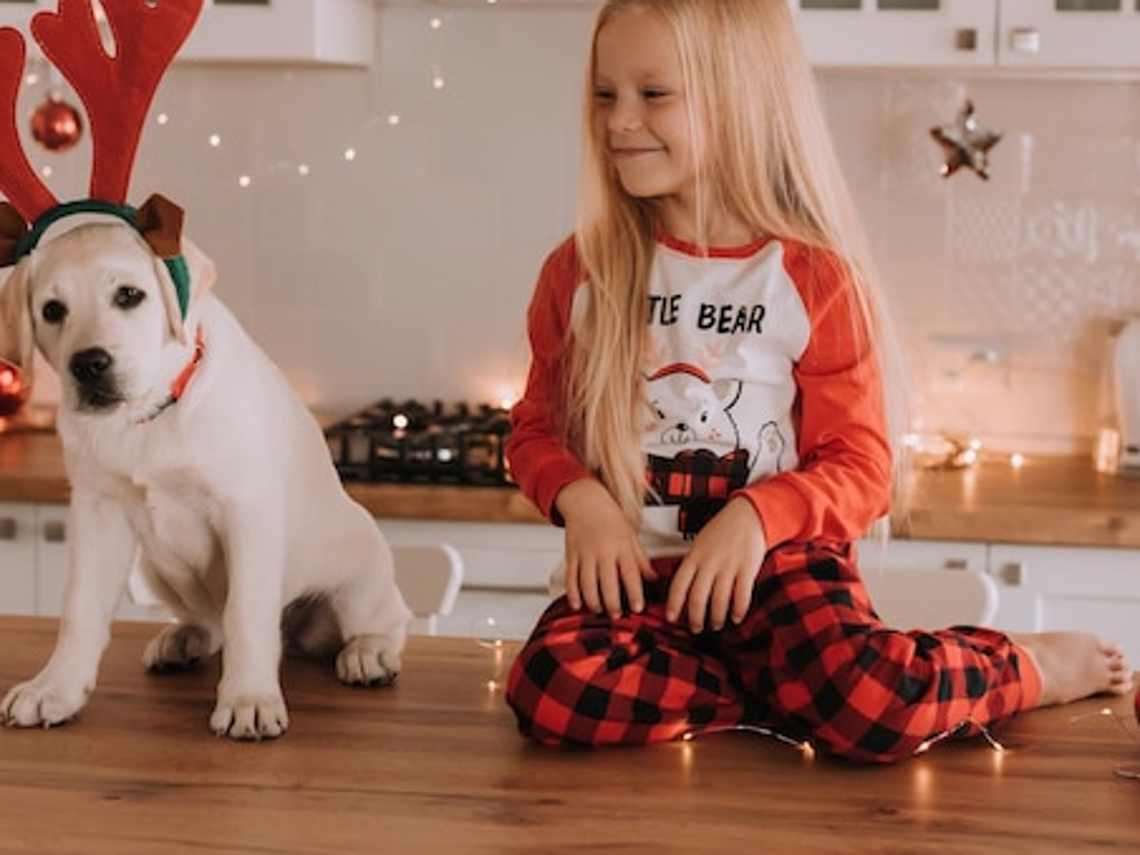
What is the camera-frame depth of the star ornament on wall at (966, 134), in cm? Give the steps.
Opposite edges: (967, 97), (967, 169)
True size across the view ≈ 11.3 cm
Apparent size = 169 - 97 = 72 px
Focal length ≈ 1940 px
Distance = focal length × true size / apparent size = 1940 × 11.3 / 72 = 304.5 cm
